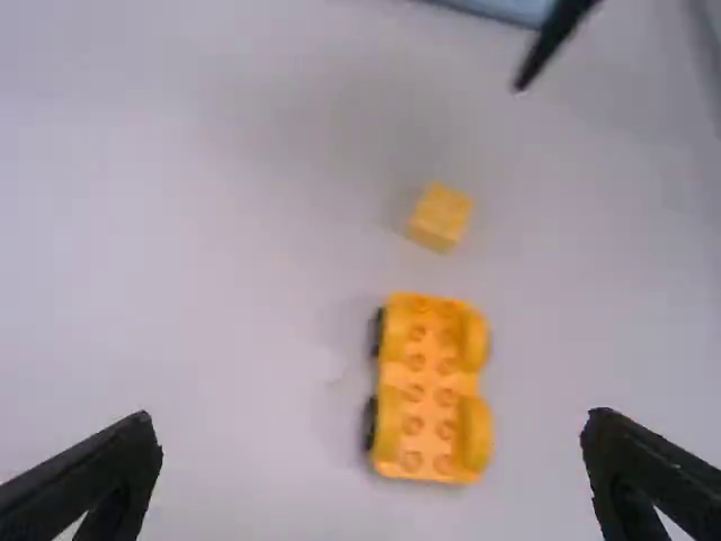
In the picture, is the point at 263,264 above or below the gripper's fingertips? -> The point at 263,264 appears above the gripper's fingertips in the picture.
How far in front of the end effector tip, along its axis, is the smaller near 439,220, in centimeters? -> Measured along the approach axis, the fingertips are short of the smaller near 439,220 by 19.5 cm.
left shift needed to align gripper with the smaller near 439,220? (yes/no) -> no
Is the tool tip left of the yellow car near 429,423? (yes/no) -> yes
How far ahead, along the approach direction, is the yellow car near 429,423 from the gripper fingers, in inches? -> The remaining forward travel before the fingers are even with the yellow car near 429,423 is 3.6 in.
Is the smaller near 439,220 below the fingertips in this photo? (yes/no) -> No.
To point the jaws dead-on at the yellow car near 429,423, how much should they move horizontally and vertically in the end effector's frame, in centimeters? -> The alignment correction needed for the yellow car near 429,423 in the gripper's frame is 2.9 cm to the right and 8.7 cm down.
